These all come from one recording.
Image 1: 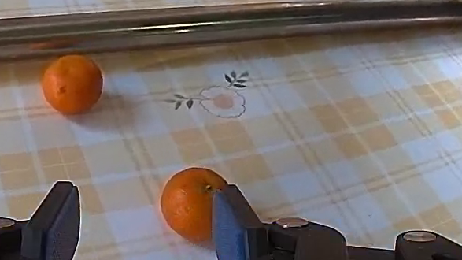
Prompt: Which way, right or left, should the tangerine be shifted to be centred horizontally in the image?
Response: right

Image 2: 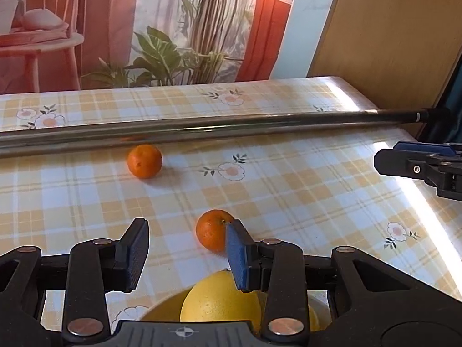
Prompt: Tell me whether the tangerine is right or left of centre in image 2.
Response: left

